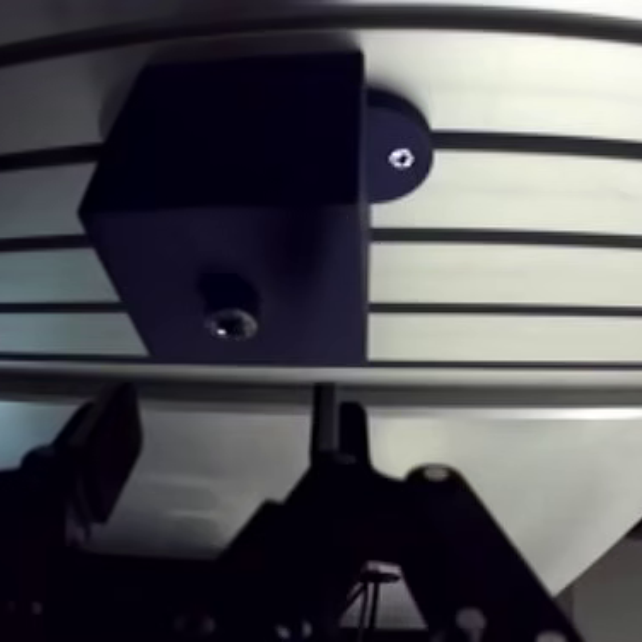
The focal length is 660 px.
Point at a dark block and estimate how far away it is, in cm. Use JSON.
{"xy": [224, 205], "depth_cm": 15.8}
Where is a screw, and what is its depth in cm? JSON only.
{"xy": [400, 159], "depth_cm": 21.6}
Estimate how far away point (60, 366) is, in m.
0.38
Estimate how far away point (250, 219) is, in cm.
16.1
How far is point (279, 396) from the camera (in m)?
0.37
